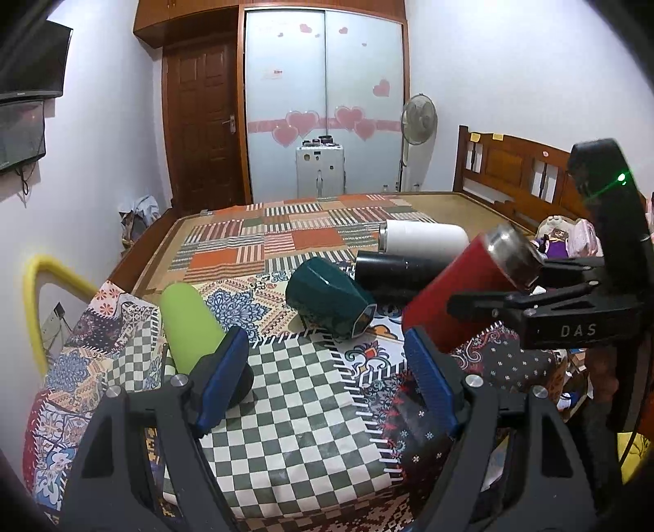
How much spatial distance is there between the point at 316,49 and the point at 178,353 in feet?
7.719

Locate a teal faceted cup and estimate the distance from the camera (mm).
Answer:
[327,303], 256 mm

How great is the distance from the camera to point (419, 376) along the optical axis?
0.098 m

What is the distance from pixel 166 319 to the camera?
0.226 metres

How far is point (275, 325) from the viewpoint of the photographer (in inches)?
11.79

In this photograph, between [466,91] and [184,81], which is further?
[184,81]

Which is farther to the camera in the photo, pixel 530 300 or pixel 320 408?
pixel 320 408

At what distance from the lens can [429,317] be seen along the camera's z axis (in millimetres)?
179

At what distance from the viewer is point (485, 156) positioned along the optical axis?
4.255 feet

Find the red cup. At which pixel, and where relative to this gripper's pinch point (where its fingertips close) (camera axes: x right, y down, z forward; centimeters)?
(454, 279), offset (9.0, -2.4, 3.1)

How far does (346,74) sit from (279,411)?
2.370 metres

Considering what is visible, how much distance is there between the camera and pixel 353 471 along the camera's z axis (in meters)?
0.142

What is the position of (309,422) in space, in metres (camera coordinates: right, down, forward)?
(-0.016, 0.136, 0.185)

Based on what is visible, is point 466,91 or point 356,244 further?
point 466,91

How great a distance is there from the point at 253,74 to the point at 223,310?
210.3cm

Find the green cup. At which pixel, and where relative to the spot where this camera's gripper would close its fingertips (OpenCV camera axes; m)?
[190,323], offset (-0.132, 0.023, 0.082)

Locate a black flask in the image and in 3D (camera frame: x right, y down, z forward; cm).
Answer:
(393, 270), at (7.9, 0.9, 29.6)

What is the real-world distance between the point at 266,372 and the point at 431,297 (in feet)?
0.571

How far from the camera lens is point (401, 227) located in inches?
13.75

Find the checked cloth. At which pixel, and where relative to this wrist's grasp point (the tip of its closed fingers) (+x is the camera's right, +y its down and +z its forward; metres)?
(294, 409), offset (-0.029, 0.096, 0.066)

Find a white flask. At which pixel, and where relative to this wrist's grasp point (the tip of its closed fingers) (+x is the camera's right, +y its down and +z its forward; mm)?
(425, 237), offset (139, -71, 206)

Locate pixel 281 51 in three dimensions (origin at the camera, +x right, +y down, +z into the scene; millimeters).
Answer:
(-389, -1767, 1518)

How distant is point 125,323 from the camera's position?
41.7 centimetres
